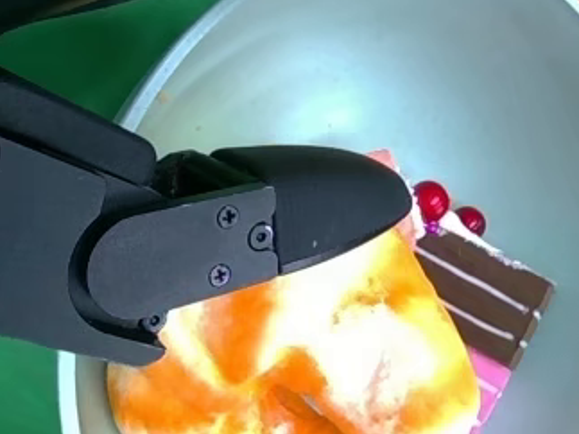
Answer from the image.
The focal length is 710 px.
For the spot at (472, 0) and the spot at (407, 65), which is farther from the camera? Reply in plain English.
=> When the spot at (472, 0) and the spot at (407, 65) are compared by camera distance, the farther is the spot at (407, 65).
Measure the spot at (407, 65) to the spot at (18, 433), straight line. Reply in plain English.
=> The direct distance between the spot at (407, 65) and the spot at (18, 433) works out to 23.3 cm.
As seen in the photo, which lies farther from the camera: the spot at (144, 239) or the spot at (379, 364)? Reply in plain English.
=> Of the pair the spot at (144, 239) and the spot at (379, 364), the one farther out is the spot at (379, 364).
How far off is the spot at (18, 433) from whoever took this picture? Reply in plain English.
=> Relative to the camera, the spot at (18, 433) sits at a depth of 32.4 cm.
